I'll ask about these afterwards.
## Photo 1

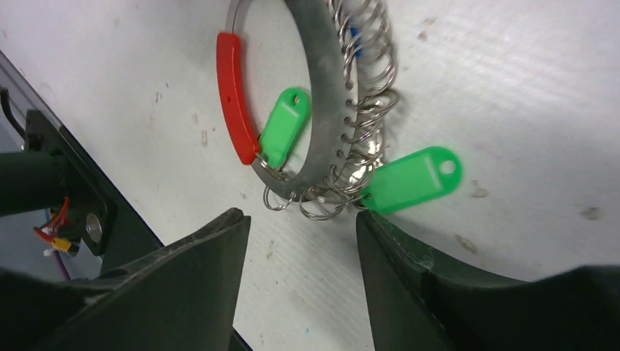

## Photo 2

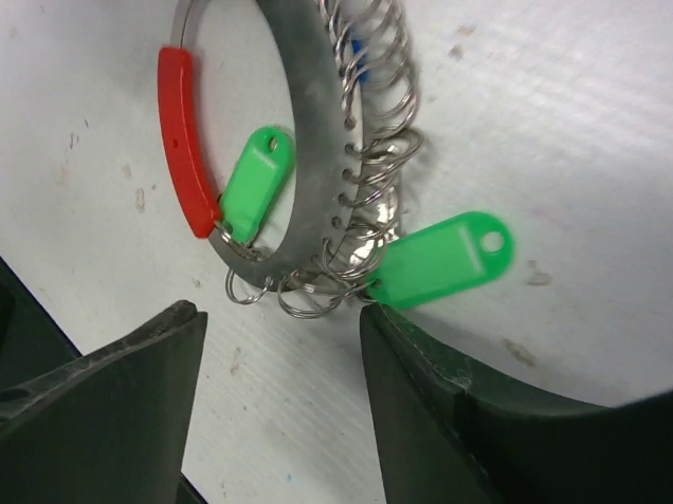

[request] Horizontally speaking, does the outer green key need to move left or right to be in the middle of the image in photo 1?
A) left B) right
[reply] A) left
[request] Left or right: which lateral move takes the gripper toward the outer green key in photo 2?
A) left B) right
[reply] B) right
